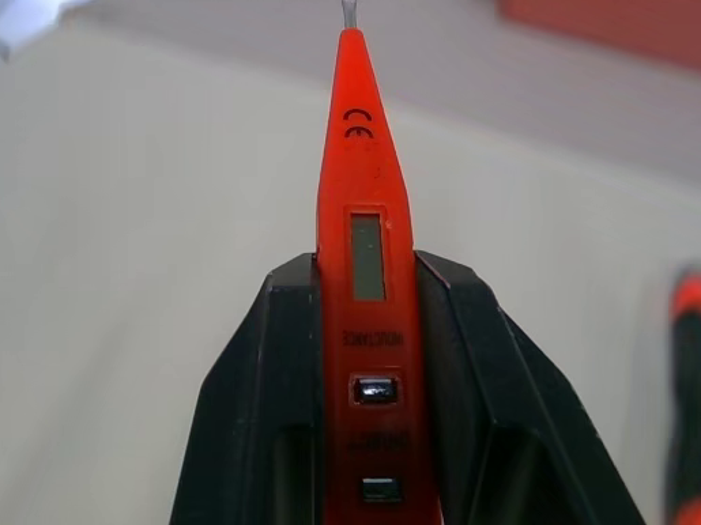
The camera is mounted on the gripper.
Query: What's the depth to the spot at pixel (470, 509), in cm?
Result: It's 6.5 cm away.
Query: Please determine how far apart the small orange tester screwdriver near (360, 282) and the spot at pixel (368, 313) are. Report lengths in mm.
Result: Around 5 mm, point to point.
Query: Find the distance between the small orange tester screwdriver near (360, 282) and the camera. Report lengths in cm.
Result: Roughly 8.1 cm from the viewpoint.
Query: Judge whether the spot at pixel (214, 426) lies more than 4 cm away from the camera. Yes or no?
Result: yes
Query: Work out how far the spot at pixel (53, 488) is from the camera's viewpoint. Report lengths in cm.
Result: About 11.5 cm from the camera.
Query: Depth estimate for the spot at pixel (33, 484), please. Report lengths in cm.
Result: The camera is 11.4 cm from the spot at pixel (33, 484).
